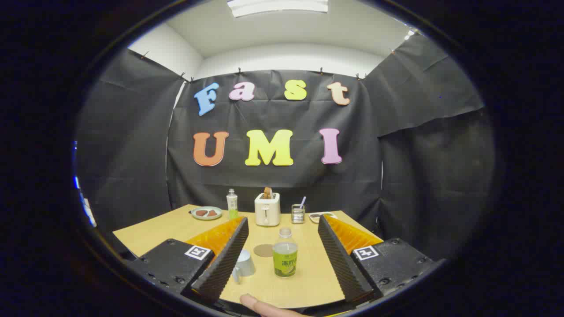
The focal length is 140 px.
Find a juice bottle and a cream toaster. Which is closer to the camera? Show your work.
Juice bottle: pixel (285, 259), depth ≈ 24.6 cm
Cream toaster: pixel (267, 209), depth ≈ 66.8 cm
Compare the depths: 24.6 < 66.8
Closer to the camera: juice bottle
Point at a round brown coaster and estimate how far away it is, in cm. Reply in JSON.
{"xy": [264, 250], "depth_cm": 41.7}
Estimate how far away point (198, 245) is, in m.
0.071
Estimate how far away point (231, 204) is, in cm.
71.3
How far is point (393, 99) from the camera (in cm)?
73.7
